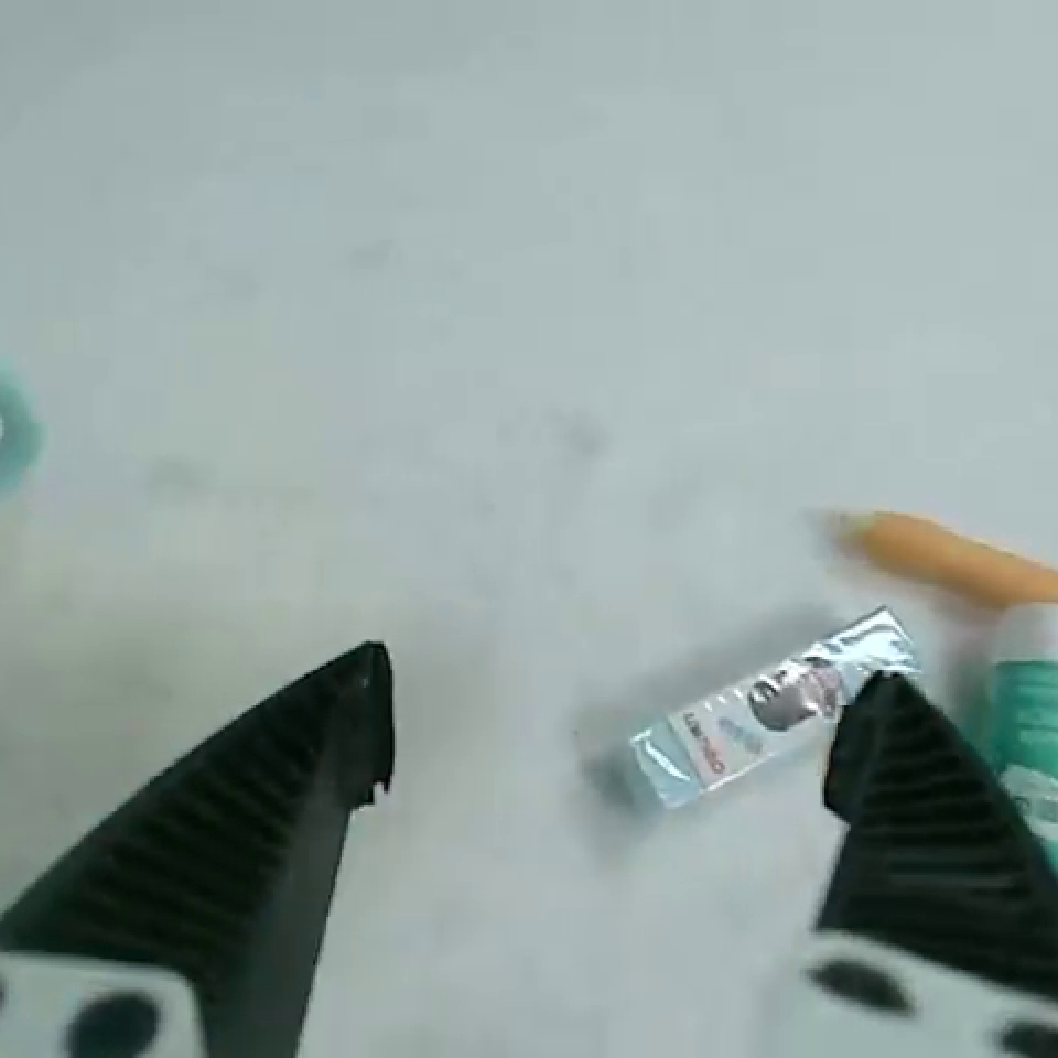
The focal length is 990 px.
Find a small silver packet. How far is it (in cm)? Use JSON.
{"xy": [704, 743], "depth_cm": 19.4}
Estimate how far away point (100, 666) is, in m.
0.20
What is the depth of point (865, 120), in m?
0.27
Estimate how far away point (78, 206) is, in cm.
24.3
